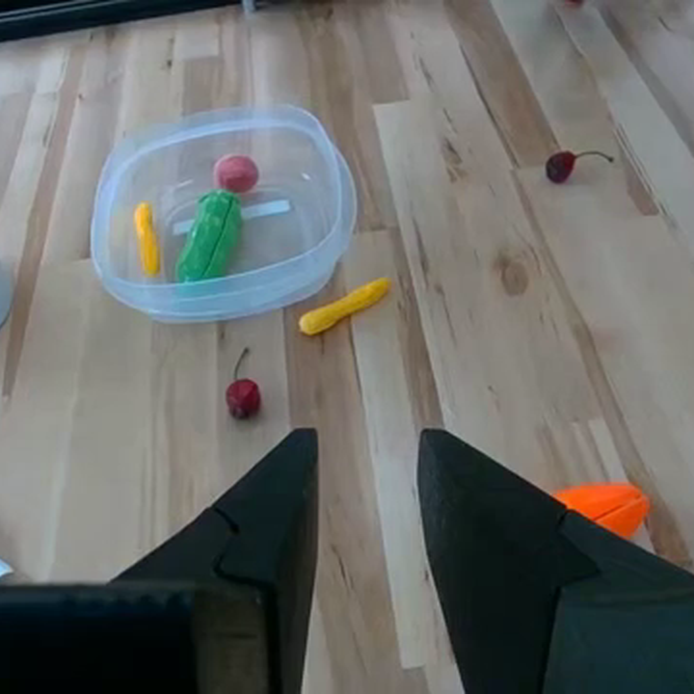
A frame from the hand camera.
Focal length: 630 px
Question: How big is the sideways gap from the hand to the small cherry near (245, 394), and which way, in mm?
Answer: Roughly 56 mm left for the small cherry near (245, 394).

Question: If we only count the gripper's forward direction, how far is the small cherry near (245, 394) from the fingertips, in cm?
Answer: 24.0 cm ahead.

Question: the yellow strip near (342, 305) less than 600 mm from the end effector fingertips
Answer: yes

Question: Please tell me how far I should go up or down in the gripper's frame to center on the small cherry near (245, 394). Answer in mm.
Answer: The TCP, moving up or down in the end effector's frame to center on the small cherry near (245, 394), needs to go 92 mm down.

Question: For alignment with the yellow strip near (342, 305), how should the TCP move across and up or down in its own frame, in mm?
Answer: In the end effector's frame, pointing the fingers straight at the yellow strip near (342, 305) calls for a shift of 1 mm right and 52 mm down.

